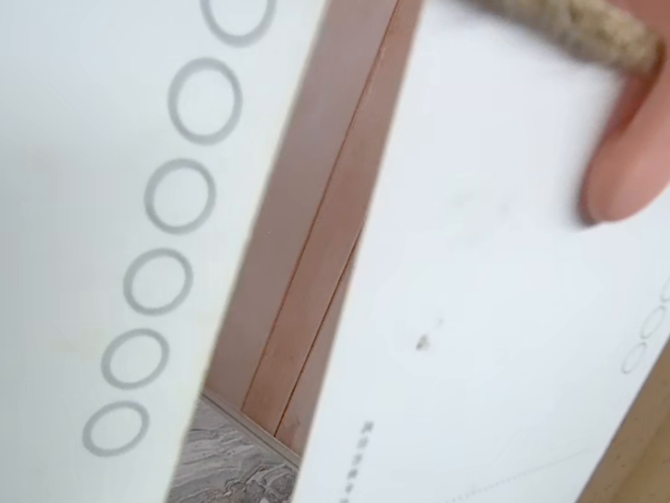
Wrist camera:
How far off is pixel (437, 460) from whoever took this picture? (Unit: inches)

3.9 in

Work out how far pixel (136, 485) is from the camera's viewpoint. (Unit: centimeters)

6.9 cm

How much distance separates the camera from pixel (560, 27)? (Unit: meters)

0.069 m

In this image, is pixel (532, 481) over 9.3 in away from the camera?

no

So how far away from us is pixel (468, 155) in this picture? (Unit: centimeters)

7.3 cm

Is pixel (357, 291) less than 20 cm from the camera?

yes

